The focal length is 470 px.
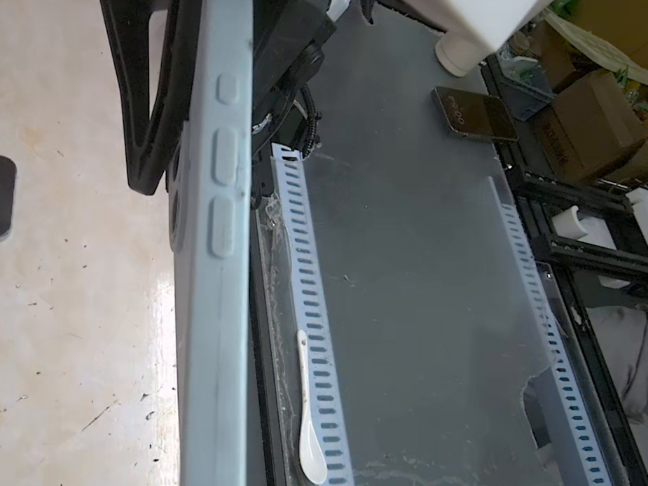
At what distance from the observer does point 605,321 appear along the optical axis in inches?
31.80

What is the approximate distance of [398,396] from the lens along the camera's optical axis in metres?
0.491

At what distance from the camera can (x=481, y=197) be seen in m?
0.753

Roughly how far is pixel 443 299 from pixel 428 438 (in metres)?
0.166

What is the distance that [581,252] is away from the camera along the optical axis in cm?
80.8

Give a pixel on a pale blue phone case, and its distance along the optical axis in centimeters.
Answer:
(213, 328), 7.8 centimeters

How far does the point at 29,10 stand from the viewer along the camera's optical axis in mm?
429

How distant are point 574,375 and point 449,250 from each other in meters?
0.221

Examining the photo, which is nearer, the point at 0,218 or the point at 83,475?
the point at 83,475

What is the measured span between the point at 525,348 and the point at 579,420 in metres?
0.100

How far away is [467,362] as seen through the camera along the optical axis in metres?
0.575

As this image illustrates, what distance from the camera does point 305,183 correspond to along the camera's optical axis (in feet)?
1.803

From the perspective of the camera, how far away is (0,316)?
293 mm

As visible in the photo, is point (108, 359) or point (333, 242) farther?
point (333, 242)

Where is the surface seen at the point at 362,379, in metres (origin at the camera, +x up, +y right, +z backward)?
(-0.125, 0.033, -0.473)

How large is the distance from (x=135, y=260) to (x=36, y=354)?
0.114m

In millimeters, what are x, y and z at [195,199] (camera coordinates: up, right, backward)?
(8, -24, -86)

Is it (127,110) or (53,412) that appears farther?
(53,412)
